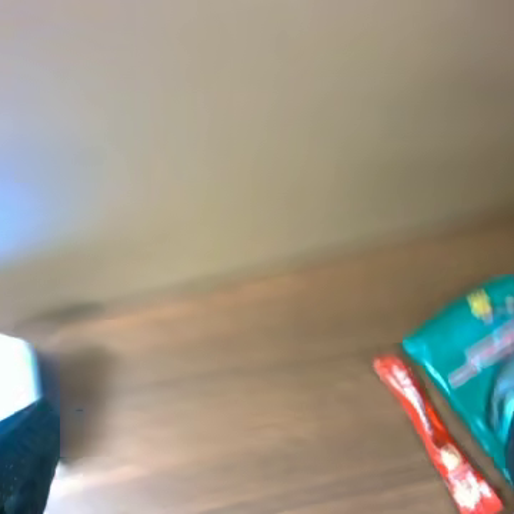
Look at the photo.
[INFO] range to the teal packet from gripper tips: 16.4 inches
